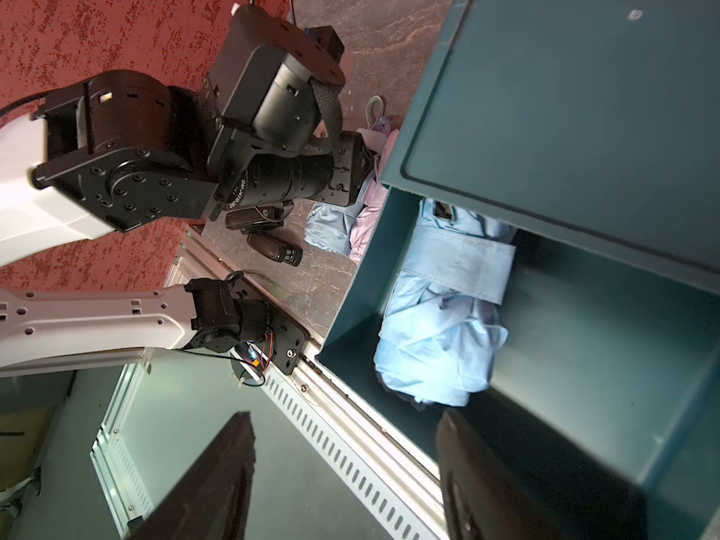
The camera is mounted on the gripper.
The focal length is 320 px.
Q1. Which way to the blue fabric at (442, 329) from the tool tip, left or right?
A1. right

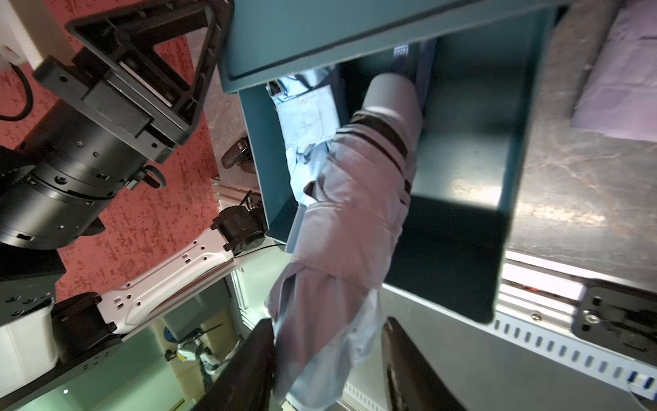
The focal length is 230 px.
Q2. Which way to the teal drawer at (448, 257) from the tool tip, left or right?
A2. right

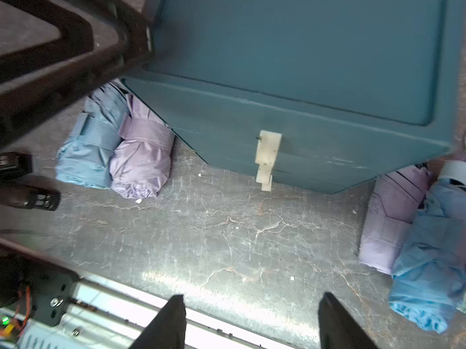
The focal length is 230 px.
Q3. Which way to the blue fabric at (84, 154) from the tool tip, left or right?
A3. left

